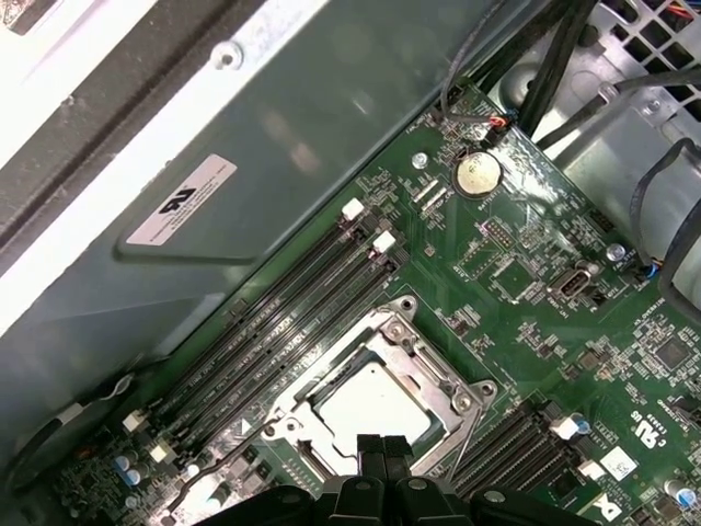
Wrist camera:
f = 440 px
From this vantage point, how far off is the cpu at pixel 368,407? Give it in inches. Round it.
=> 8 in or so.
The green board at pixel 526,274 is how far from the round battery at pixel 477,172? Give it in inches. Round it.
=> roughly 2 in
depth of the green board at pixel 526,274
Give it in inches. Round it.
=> Somewhere near 8 in.
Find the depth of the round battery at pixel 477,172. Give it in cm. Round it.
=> Estimated at 20 cm.
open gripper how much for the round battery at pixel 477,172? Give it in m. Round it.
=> Just about 0.02 m.
